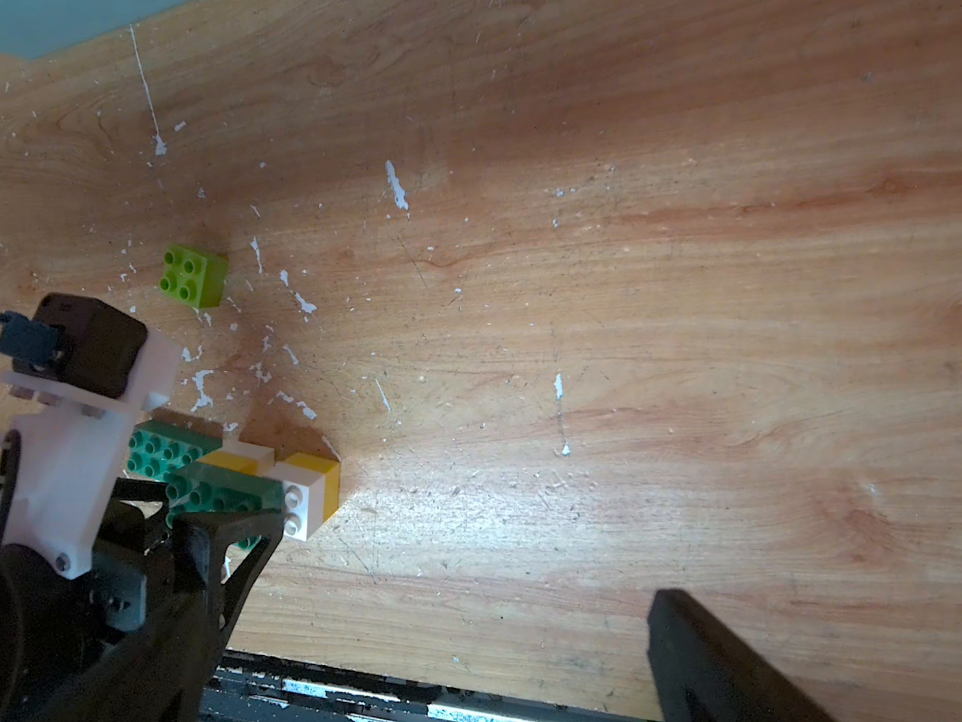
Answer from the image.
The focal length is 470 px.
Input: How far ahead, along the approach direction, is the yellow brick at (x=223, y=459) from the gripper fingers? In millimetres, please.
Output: Roughly 161 mm.
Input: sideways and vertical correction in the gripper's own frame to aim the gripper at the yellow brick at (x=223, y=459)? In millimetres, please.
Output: Move the gripper 126 mm to the left and 92 mm down.
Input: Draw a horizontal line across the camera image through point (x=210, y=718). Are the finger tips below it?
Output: No.
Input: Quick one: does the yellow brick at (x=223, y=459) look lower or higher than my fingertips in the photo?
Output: In the photo, the yellow brick at (x=223, y=459) appears higher than the fingertips.
